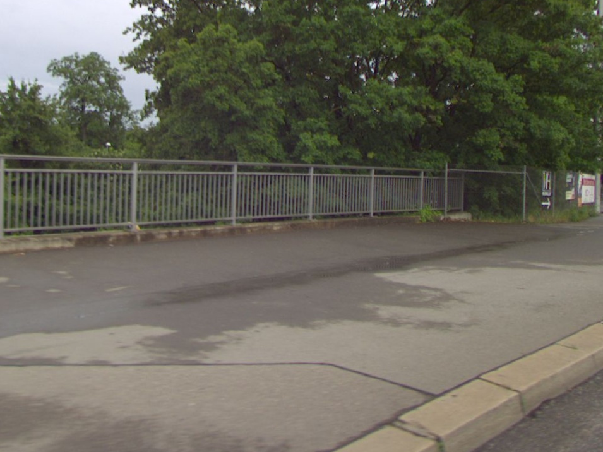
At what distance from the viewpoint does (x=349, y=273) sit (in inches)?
326

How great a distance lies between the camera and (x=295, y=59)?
17592 millimetres

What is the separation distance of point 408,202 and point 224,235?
7410 millimetres

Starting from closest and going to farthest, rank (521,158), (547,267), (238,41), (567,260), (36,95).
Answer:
(547,267) → (567,260) → (238,41) → (521,158) → (36,95)

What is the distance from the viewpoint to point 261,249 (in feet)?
32.6

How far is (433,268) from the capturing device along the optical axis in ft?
29.4

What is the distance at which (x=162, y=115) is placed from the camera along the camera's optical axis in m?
20.5

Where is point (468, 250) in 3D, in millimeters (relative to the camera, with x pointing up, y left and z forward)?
(-375, -2702, 11213)

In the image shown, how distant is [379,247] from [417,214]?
244 inches

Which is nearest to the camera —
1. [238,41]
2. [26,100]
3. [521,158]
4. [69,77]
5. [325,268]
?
[325,268]

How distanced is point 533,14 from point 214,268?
1507 centimetres

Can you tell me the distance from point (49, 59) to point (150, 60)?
177 ft

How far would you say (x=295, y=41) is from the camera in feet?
56.3

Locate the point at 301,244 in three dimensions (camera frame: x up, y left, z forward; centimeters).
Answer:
(-29, 3, 1071)

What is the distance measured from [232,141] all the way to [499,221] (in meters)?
7.29

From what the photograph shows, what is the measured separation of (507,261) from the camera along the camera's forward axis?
10.0 m

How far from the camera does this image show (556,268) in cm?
925

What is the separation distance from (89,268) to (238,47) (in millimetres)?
9910

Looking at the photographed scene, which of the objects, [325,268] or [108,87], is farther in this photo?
[108,87]

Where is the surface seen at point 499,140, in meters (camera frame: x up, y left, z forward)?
(2.22, -5.14, 17.77)

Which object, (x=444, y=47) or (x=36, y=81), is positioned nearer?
(x=444, y=47)

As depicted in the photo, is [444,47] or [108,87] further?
[108,87]

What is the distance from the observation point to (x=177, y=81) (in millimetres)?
16383
